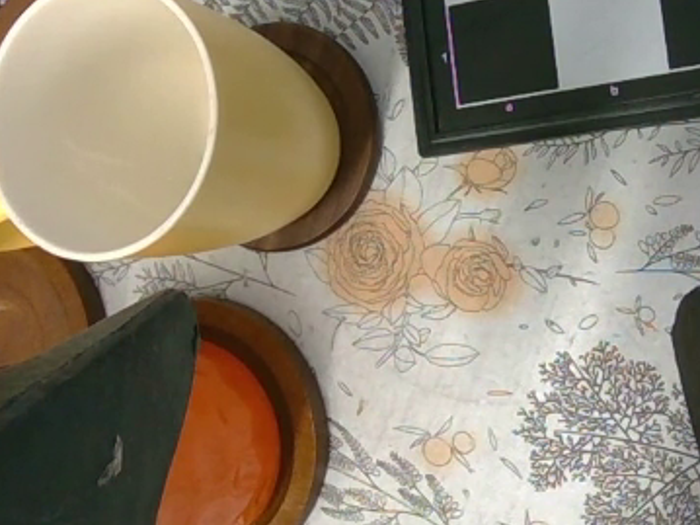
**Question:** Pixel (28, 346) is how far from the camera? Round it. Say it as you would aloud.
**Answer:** Thirty-nine centimetres.

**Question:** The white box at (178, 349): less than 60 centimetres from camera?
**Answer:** No white box in this image.

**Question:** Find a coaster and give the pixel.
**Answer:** (359, 149)

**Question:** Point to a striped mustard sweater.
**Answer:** No striped mustard sweater in view.

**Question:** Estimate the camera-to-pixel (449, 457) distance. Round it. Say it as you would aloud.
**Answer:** Thirty-two centimetres.

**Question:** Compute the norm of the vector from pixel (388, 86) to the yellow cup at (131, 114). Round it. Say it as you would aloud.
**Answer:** Ten centimetres.

